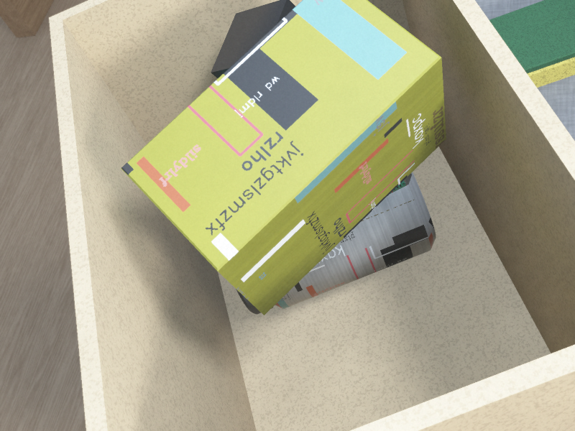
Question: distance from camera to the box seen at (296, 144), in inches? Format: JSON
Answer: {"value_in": 12.8}

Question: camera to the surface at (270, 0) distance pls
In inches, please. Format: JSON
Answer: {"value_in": 18.4}

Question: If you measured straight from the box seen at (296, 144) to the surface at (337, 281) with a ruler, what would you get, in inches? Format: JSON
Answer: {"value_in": 8.0}

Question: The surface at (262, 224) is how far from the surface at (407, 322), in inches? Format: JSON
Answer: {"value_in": 9.0}

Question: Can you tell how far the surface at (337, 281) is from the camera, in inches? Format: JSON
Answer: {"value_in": 20.1}

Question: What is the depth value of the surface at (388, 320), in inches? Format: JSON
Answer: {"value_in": 20.5}

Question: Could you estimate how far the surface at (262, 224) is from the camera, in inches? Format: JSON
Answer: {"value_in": 12.4}

